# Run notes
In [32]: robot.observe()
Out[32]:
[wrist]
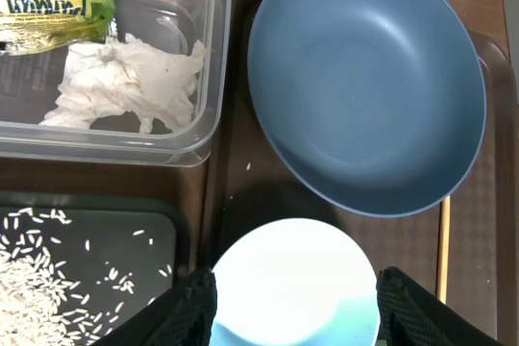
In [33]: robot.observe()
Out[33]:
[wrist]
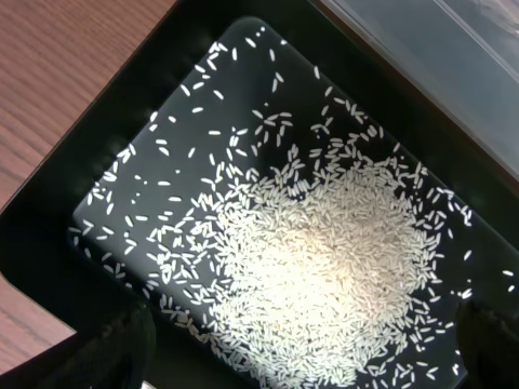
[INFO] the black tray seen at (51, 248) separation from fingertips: 0.17 m
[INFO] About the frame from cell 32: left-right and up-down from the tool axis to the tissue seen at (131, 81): 0.09 m left, then 0.04 m up
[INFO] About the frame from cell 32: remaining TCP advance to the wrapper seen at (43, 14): 0.13 m
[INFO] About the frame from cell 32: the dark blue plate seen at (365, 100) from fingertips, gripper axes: 0.06 m right, then 0.01 m up, then 0.21 m forward
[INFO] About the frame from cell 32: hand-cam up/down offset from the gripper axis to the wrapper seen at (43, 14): 0.08 m up
